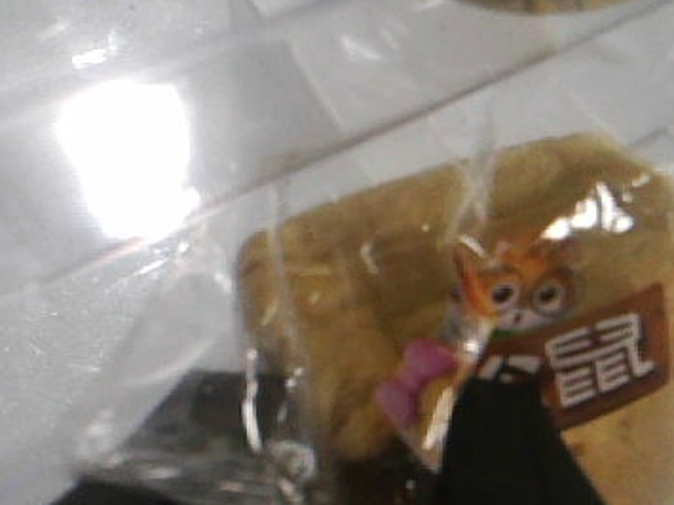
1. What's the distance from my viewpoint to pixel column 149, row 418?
From the lens, pixel column 149, row 418 is about 10.7 cm away.
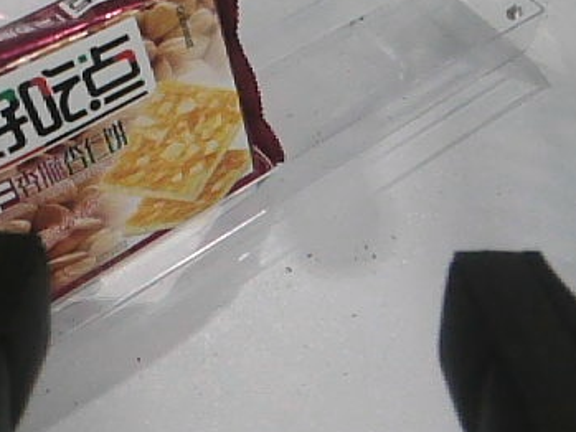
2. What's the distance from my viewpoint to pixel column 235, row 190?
From the lens, pixel column 235, row 190 is about 37.3 cm away.
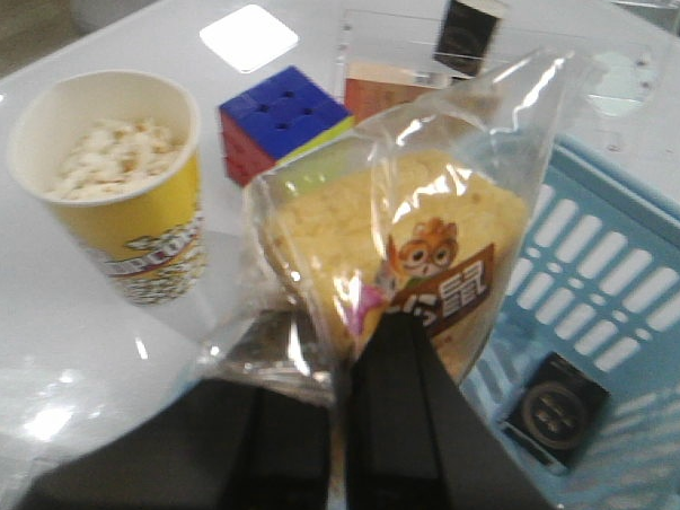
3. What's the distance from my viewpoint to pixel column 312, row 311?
From the lens, pixel column 312, row 311 is about 9.7 cm away.
